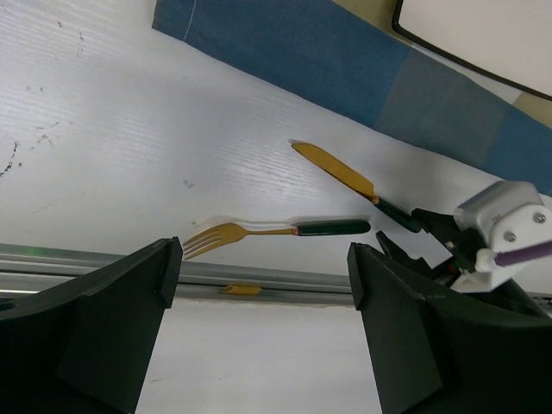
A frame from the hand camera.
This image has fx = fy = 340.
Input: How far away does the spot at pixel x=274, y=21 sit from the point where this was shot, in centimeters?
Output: 22
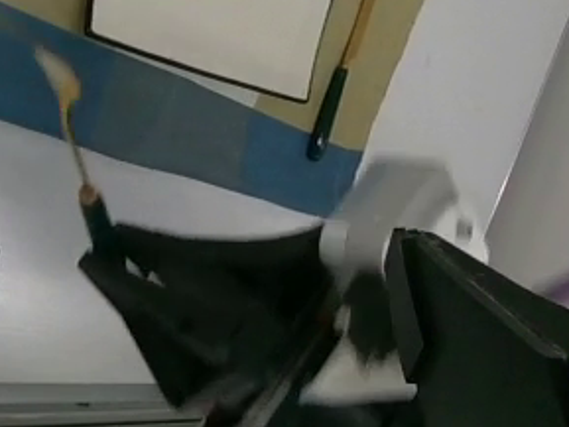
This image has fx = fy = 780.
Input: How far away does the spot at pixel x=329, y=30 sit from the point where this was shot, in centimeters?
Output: 63
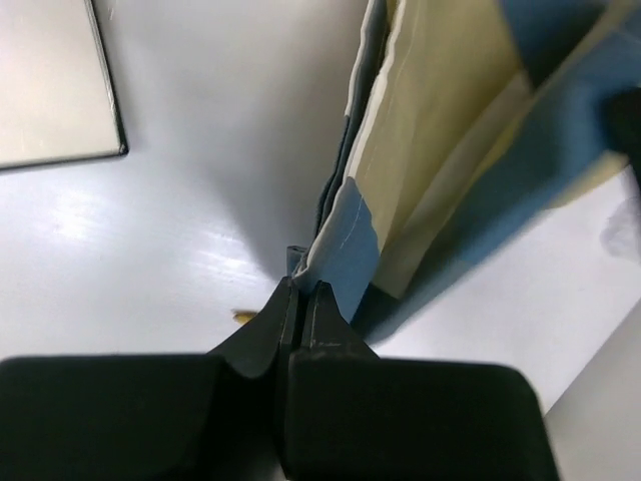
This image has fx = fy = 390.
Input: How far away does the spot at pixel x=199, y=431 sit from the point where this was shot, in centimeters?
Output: 4
